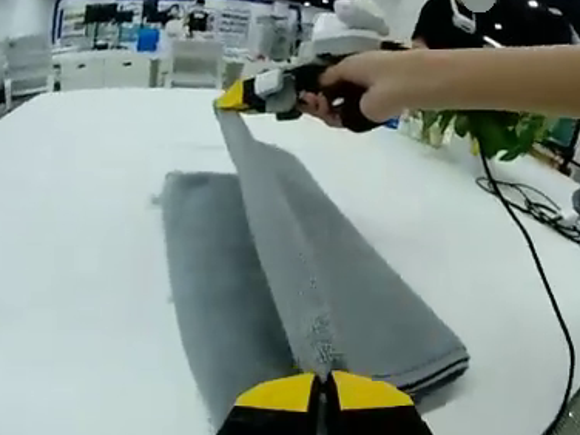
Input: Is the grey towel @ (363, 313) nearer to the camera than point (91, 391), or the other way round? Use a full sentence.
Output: In this photo, of point (91, 391) and the grey towel @ (363, 313), the one closer to the camera is point (91, 391).
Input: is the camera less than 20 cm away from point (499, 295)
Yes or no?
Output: no
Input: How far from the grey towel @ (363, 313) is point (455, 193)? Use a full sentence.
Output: A straight line from point (455, 193) to the grey towel @ (363, 313) would be 43.8 cm long.
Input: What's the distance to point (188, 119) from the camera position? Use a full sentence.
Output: The estimated depth of point (188, 119) from the camera is 69.2 cm.
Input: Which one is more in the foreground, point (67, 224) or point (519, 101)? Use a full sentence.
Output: Measured from the camera, the closer of point (67, 224) and point (519, 101) is point (519, 101).
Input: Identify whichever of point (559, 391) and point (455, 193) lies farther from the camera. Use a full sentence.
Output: Of point (559, 391) and point (455, 193), the one with the larger depth is point (455, 193).
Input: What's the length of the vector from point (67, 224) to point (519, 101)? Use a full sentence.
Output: Point (519, 101) lies at a distance from point (67, 224) of about 43.4 cm.
